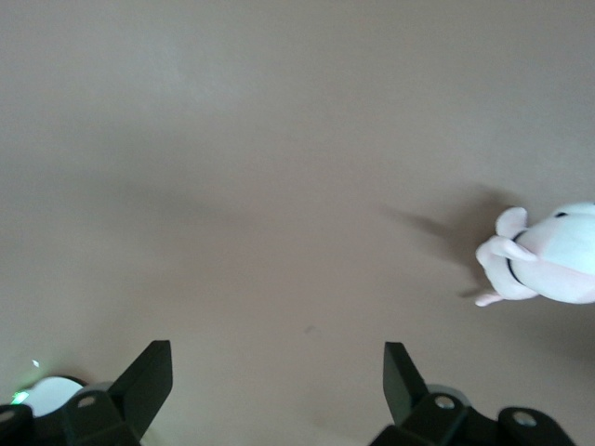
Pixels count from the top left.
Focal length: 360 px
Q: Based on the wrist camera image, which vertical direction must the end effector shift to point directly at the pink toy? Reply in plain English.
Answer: Up, in its own frame.
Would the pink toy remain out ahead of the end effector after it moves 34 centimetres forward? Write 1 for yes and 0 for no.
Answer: 0
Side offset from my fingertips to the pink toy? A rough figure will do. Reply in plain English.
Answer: I'd say 26 centimetres to the right.
